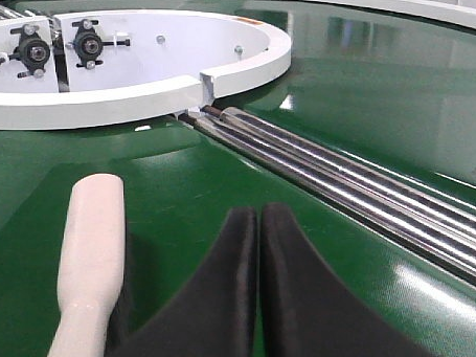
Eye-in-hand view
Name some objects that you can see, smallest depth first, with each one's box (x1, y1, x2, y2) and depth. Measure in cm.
1. black metal valve: [9, 25, 51, 77]; 102.8 cm
2. black metal valve: [72, 19, 104, 69]; 111.2 cm

